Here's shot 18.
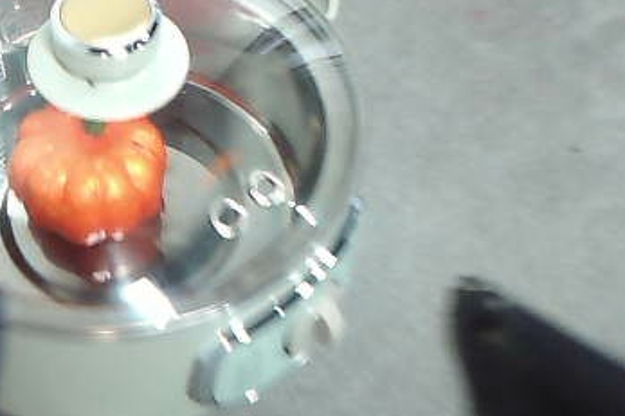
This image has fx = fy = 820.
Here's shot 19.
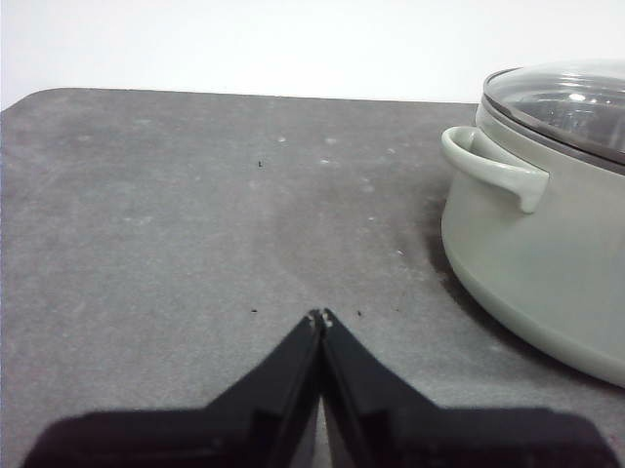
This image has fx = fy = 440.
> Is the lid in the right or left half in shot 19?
right
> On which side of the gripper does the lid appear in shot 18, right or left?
left
